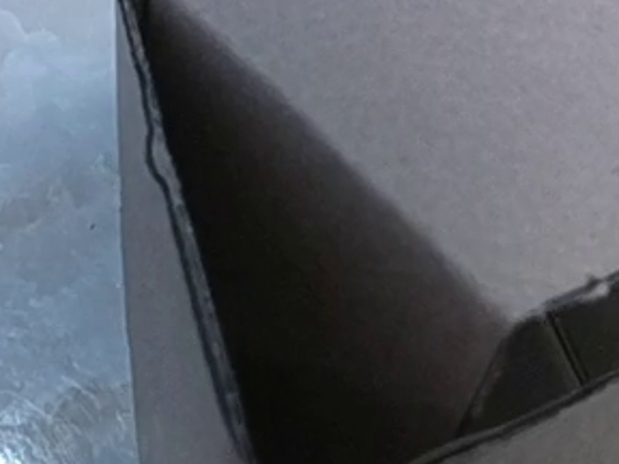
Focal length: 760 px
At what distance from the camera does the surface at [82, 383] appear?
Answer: 0.157 m
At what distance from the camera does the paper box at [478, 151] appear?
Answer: 0.066 m
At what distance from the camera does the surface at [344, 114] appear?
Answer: 0.068 m
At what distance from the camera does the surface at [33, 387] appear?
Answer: 0.154 m
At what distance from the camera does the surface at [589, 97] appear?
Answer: 0.076 m
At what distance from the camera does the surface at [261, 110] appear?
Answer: 0.073 m
